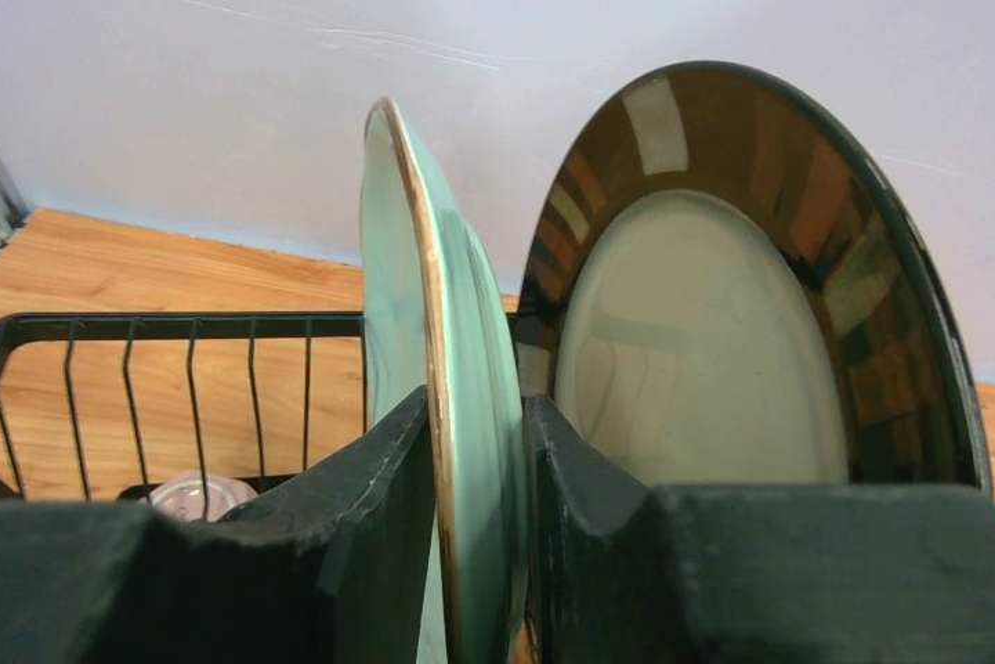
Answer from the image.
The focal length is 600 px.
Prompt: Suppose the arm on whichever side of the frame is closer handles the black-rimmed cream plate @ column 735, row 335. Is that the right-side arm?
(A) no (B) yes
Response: B

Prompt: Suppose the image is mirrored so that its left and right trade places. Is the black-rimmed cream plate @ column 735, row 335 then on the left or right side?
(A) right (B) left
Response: B

